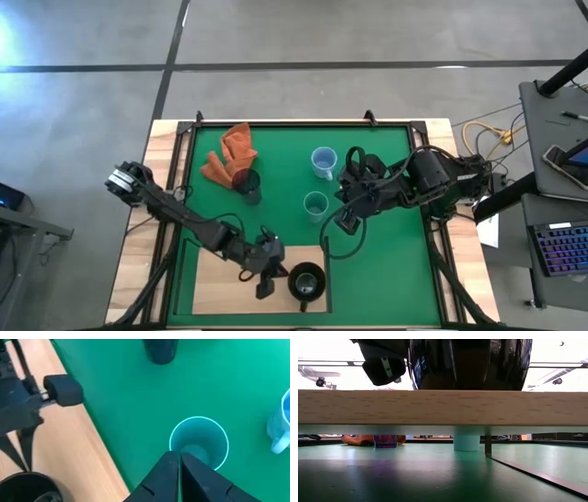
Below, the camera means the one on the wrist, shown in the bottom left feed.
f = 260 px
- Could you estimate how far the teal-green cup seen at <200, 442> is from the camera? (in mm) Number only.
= 401
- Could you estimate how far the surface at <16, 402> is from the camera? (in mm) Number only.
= 283
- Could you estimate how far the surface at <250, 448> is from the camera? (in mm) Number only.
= 450
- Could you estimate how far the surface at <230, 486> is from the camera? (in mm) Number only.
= 72
